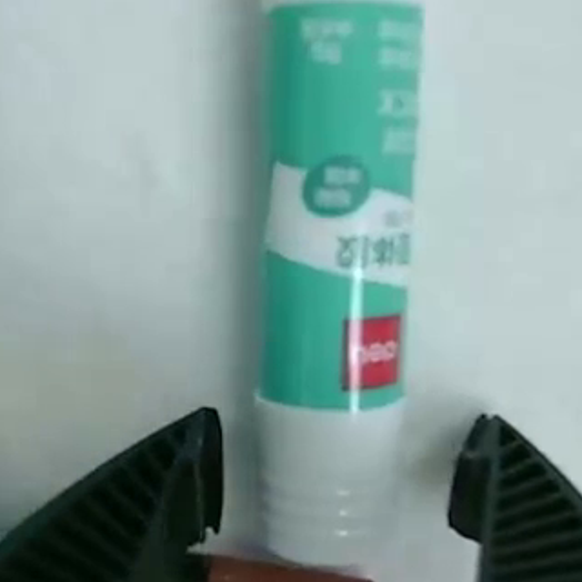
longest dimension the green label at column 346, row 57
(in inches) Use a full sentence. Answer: The estimate for the length of the green label at column 346, row 57 is 2.3 inches.
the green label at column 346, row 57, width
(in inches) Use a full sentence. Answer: The green label at column 346, row 57 is roughly 0.8 inches across.
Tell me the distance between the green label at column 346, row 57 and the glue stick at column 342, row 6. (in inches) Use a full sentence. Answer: In the real scene, the green label at column 346, row 57 and the glue stick at column 342, row 6 are separated by 0.3 inches, point to point.
